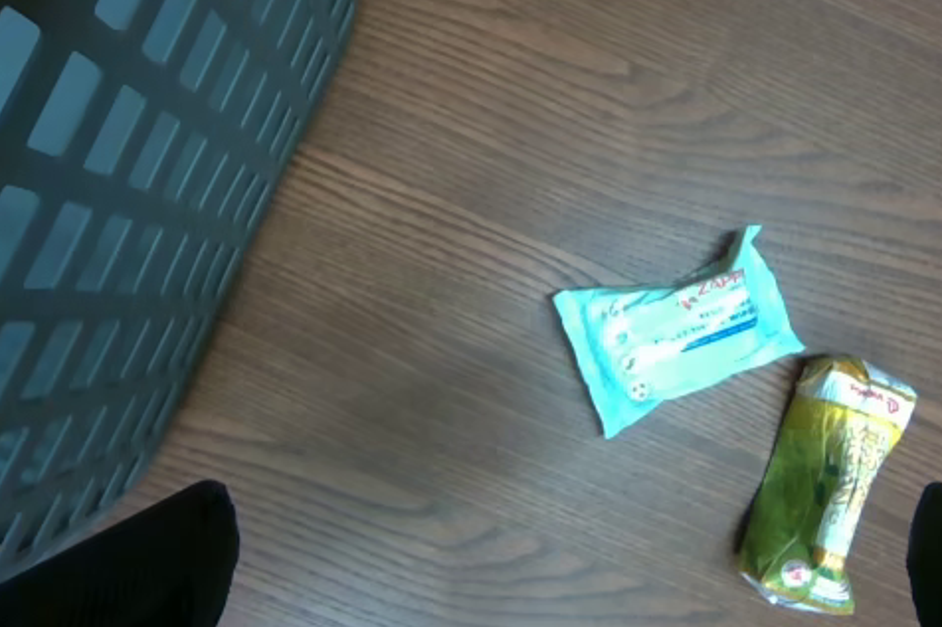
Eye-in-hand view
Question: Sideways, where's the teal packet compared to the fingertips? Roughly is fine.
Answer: 5 cm right

